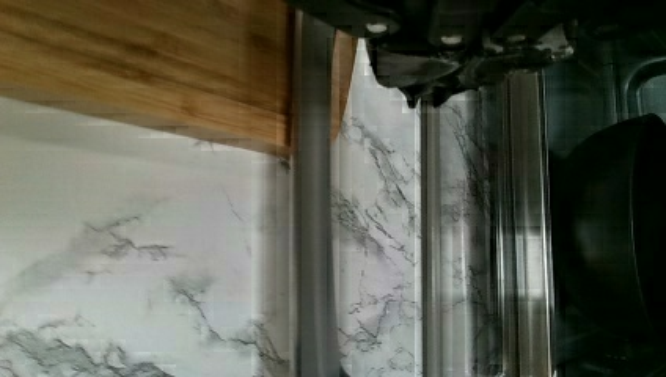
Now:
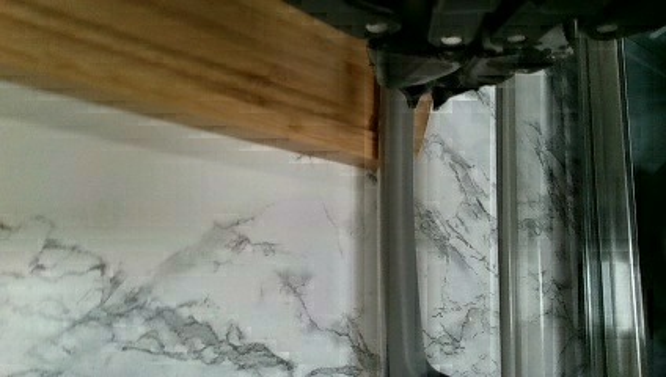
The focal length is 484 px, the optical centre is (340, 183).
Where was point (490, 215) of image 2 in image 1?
[410, 203]
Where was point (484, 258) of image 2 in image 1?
[402, 247]
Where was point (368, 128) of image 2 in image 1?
[280, 110]
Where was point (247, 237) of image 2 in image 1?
[130, 240]
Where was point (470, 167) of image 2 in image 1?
[390, 152]
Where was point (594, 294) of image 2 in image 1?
[508, 280]
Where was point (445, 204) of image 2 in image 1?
[363, 193]
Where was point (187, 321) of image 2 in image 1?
[52, 344]
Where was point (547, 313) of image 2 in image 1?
[463, 300]
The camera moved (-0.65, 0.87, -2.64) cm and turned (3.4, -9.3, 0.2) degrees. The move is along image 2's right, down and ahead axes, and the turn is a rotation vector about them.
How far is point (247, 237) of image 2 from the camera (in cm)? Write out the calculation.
Same point in image 1: (130, 240)
Lens distortion: small
Corrected for the turn = (130, 240) rotated by (-3.4, 9.3, -0.2) degrees = (217, 266)
Shift in x = 217 - 247 = -30 px
Pixels from centre = 217 - 340 = -123 px
Depth = (focal length · move right - pixels from centre · move ahead) / shift = (484 · (-0.65) - (-123) · (-2.64)) / (-30) = (-314.6 - 324.72) / (-30) = -639.32 / (-30) = 21.3 cm
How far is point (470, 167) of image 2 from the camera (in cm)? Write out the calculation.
Same point in image 1: (390, 152)
Lens distortion: small
Corrected for the turn = (390, 152) rotated by (-3.4, 9.3, -0.2) degrees = (471, 180)
Shift in y = 180 - 167 = 13 px
Pixels from centre = 180 - 183 = -3 px
Depth = (focal length · move down - pixels from centre · move ahead) / shift = (484 · 0.87 - (-3) · (-2.64)) / 13 = (421.08 - 7.92) / 13 = 413.16 / 13 = 31.8 cm
